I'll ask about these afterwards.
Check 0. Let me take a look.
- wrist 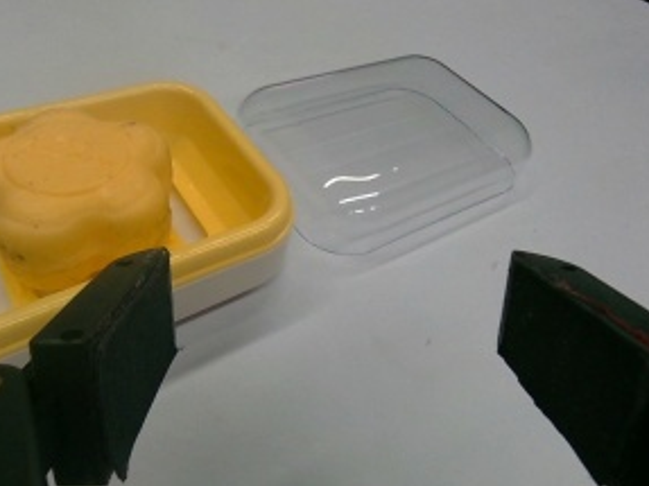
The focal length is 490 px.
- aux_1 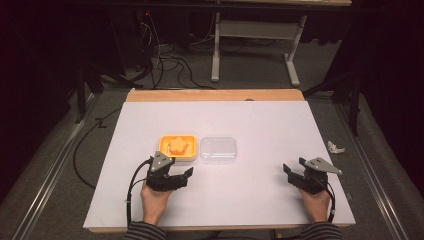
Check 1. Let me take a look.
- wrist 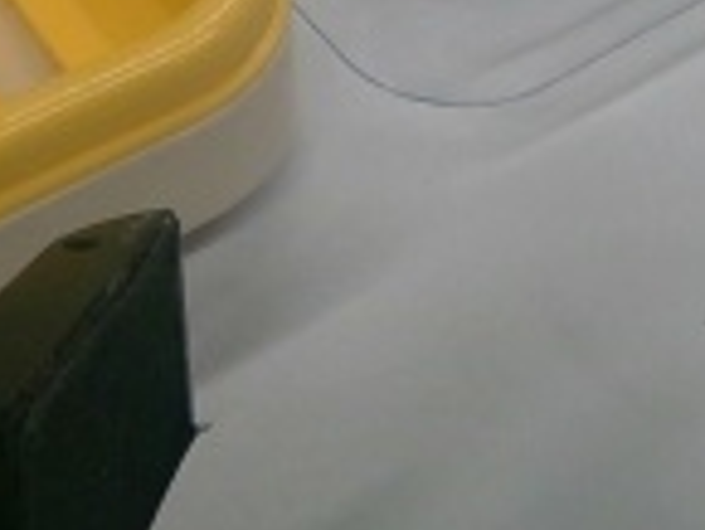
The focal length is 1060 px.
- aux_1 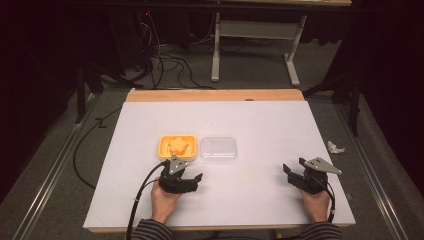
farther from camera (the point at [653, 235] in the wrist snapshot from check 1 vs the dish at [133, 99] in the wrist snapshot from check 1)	point at [653, 235] in the wrist snapshot from check 1
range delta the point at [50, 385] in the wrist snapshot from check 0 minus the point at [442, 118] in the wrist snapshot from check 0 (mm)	-222
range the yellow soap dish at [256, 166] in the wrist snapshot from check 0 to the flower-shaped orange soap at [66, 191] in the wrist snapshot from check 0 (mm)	64
